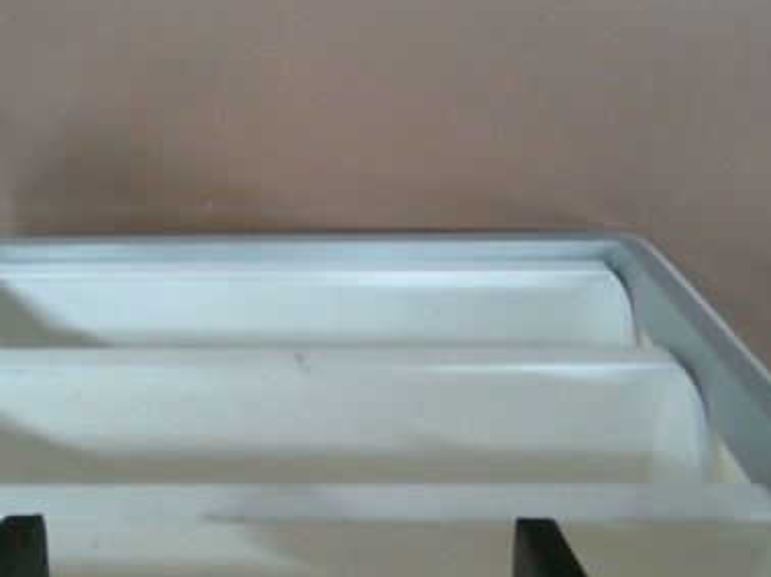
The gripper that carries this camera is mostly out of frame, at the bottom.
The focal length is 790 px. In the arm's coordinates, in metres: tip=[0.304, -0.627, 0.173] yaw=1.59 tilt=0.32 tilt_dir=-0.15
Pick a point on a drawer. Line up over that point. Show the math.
Drawer: at (284, 571)
Where the gripper would land: (283, 562)
Offset right in the picture ≈ -0.003 m
Offset up in the picture ≈ -0.023 m
Picture right, in the arm's axes = (cos(yaw), sin(yaw)) = (cos(1.59), sin(1.59)) = (-0.019, 1.000)
Picture up, in the arm's axes = (-sin(yaw), cos(yaw)) = (-1.000, -0.019)
Move = offset right * picture right + offset up * picture up = -0.003 * (-0.019, 1.000) + (-0.023) * (-1.000, -0.019) = (0.023, -0.003) m
New position = tip + move = (0.304, -0.627) + (0.023, -0.003) = (0.327, -0.630) m
Length of the move = sqrt(0.023^2 + (-0.003)^2) = 0.023 m
Lined up before moving (within 0.02 m)? 0.023 >= 0.02, so no
